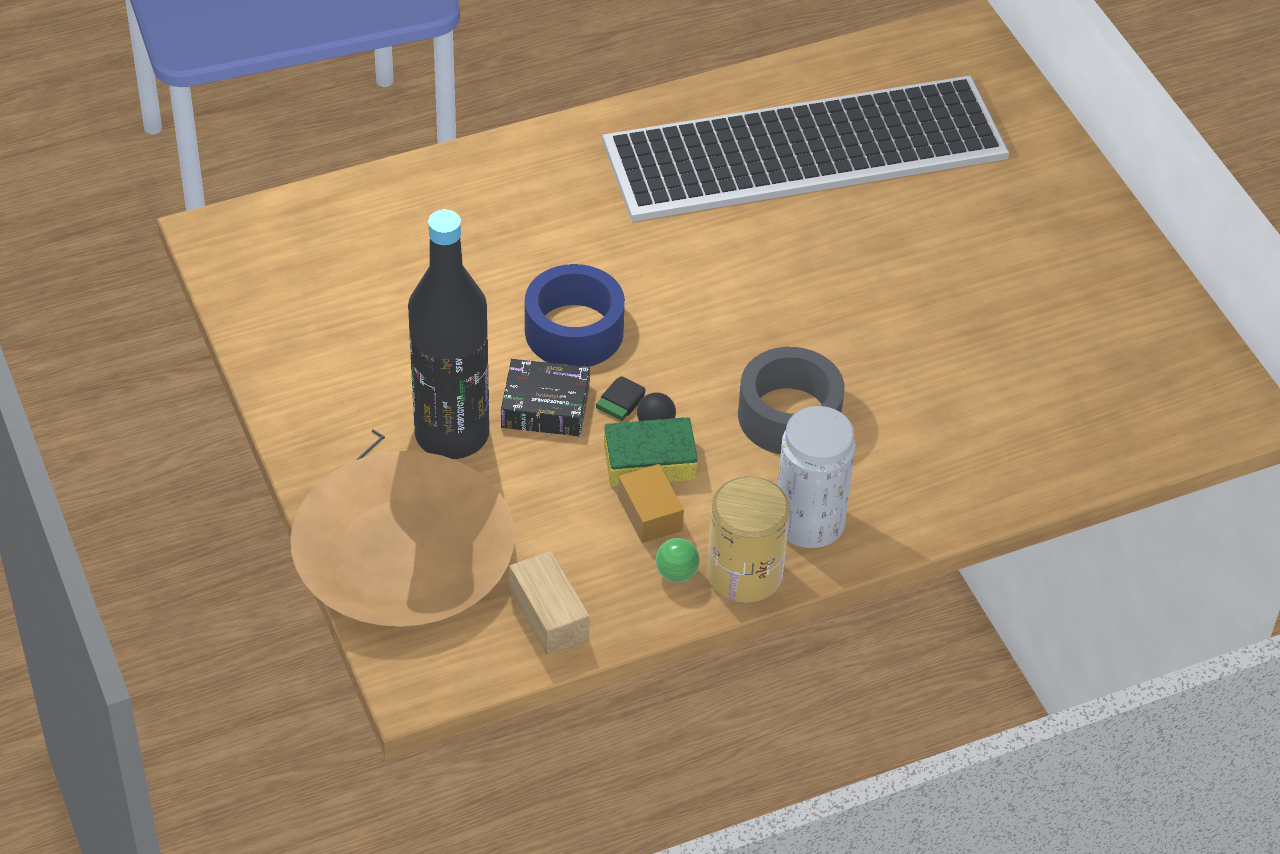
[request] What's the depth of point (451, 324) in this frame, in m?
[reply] 2.65 metres or so.
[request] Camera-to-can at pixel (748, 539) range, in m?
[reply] I'd estimate 2.61 metres.
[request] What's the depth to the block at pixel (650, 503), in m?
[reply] 2.72 metres.
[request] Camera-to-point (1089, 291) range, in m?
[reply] I'd estimate 2.97 metres.
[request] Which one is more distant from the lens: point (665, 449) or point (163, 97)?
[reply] Point (163, 97), I'd say.
